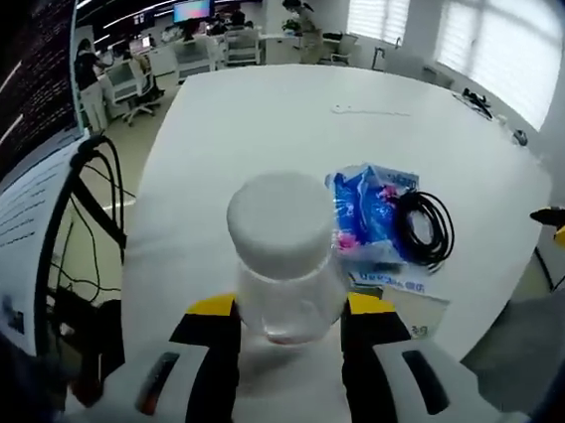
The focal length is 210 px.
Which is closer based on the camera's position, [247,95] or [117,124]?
[247,95]

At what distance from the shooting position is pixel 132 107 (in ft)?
7.058

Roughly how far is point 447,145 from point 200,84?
86.6 centimetres

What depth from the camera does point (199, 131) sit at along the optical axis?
423mm

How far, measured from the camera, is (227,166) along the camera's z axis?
344 mm

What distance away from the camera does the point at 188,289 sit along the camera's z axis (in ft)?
0.701

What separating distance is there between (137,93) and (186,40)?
0.924 meters

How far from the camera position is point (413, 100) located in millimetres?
651

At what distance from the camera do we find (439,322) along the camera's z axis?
12.3 cm

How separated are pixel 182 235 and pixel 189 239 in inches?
0.53

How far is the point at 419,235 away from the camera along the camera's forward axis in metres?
0.251

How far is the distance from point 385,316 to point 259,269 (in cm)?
6.1

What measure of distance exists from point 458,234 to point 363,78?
2.692ft

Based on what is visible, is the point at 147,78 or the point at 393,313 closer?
the point at 393,313

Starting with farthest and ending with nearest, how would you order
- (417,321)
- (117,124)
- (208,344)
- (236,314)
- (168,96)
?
1. (168,96)
2. (117,124)
3. (417,321)
4. (236,314)
5. (208,344)

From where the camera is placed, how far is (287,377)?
158mm

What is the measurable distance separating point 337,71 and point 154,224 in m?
0.964

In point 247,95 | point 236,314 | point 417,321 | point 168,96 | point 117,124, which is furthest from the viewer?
point 168,96

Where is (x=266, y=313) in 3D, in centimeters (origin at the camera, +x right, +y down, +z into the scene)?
(-0.7, 4.3, 8.1)

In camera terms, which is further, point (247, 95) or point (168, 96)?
point (168, 96)

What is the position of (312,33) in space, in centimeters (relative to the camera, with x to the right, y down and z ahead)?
(46.1, -288.4, 247.3)

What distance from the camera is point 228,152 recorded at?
370mm

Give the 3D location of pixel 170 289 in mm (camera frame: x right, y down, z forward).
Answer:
(-133, 93, 212)
